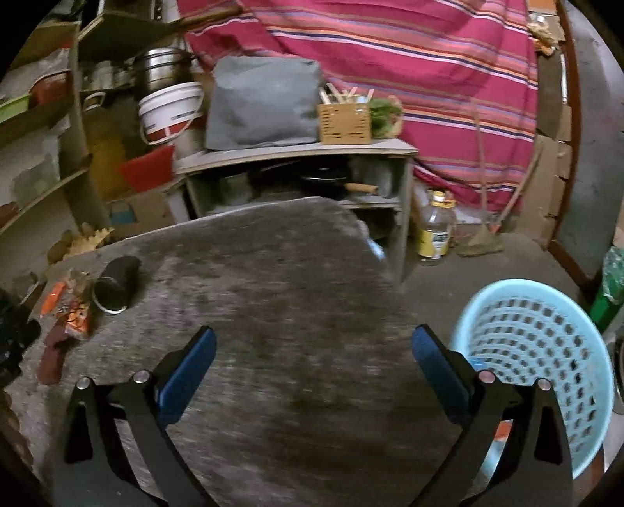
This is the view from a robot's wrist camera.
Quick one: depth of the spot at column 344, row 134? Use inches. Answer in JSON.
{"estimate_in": 26}
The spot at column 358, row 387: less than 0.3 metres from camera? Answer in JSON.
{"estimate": true}
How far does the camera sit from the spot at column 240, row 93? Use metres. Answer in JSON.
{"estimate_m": 0.63}
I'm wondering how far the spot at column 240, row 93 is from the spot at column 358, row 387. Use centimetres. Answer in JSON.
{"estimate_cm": 84}
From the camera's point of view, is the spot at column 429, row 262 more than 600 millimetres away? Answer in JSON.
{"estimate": true}
